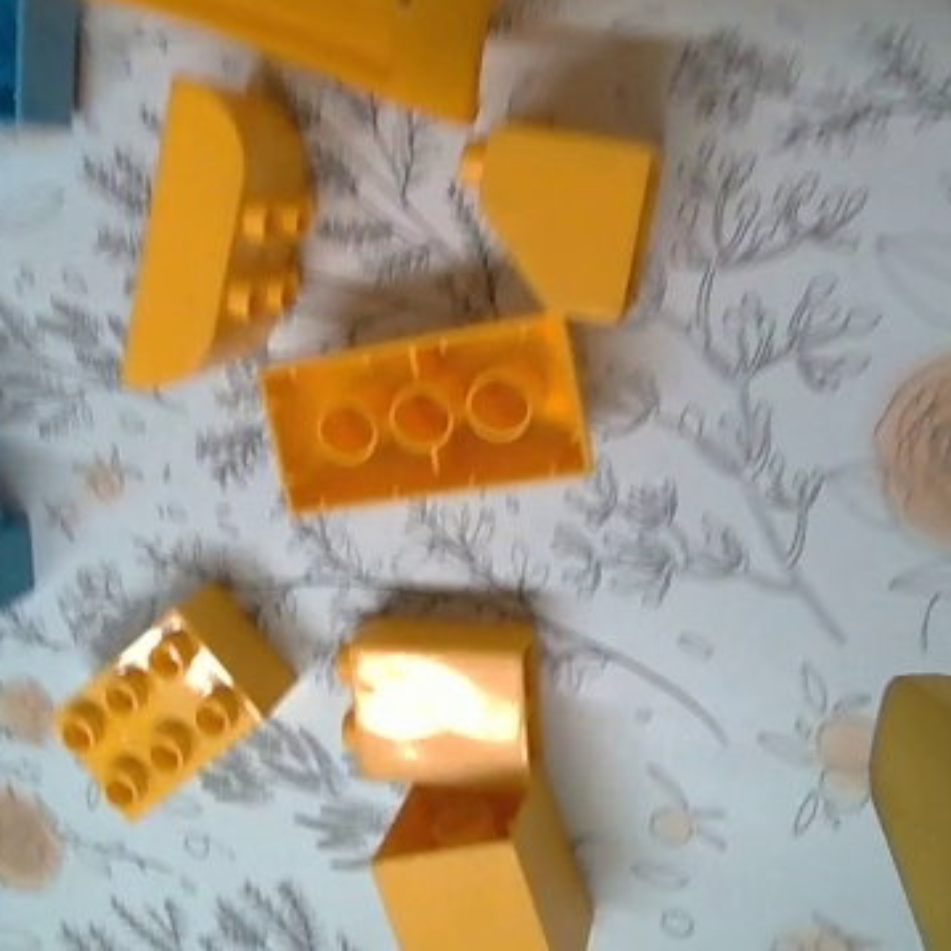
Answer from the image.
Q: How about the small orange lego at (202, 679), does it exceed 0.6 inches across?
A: yes
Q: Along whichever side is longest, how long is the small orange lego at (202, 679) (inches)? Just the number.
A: 2.0
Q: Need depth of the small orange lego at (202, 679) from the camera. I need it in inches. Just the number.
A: 9.0
